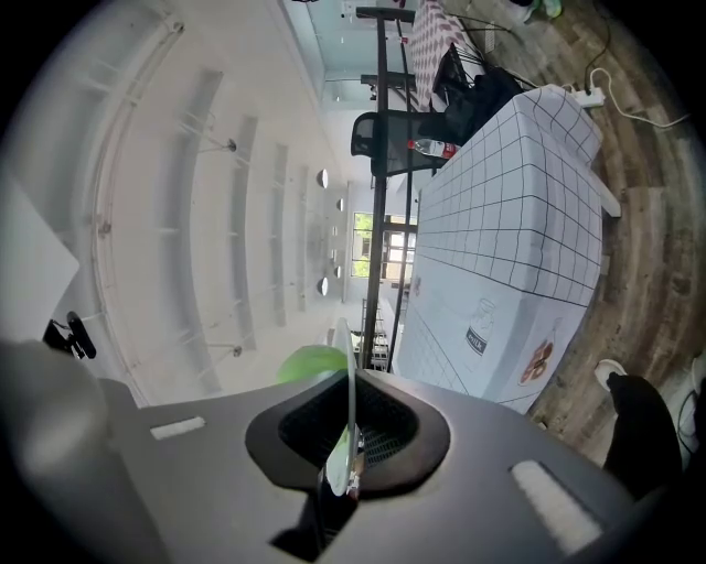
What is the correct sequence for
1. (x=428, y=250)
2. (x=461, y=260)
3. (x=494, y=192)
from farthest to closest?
(x=428, y=250) > (x=461, y=260) > (x=494, y=192)

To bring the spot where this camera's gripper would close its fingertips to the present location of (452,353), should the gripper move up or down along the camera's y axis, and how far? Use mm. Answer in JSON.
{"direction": "down", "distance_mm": 169}

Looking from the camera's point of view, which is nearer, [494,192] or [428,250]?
[494,192]

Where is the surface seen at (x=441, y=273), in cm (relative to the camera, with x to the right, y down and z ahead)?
(34.8, -4.8, 62.2)

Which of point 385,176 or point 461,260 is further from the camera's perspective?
point 385,176

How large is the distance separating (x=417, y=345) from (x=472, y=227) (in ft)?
2.07

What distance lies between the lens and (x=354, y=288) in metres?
7.03

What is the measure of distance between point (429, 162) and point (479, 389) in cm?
103.3

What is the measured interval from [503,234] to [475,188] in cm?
18.3

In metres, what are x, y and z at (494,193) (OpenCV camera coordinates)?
(0.343, -0.227, 0.307)

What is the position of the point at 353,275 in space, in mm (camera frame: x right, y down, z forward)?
(-39, -411, 6935)

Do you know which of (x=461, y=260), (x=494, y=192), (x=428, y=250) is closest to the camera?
(x=494, y=192)

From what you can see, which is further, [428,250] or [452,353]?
[428,250]

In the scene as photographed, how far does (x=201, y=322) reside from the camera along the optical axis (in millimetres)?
2220

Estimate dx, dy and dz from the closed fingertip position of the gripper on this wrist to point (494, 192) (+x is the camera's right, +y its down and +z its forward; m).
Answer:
(0.349, -0.282, 0.199)

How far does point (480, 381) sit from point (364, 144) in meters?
1.19

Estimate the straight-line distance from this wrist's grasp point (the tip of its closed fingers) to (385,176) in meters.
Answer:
1.02

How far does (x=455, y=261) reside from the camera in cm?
52.3

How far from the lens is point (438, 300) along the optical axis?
640mm

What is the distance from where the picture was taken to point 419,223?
913 mm

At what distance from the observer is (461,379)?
409 mm

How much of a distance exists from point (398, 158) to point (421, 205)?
0.30 meters

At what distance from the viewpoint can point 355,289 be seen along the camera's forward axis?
7.03 meters

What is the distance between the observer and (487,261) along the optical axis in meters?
0.36

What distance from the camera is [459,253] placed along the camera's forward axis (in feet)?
1.62

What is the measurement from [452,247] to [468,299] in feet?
0.68
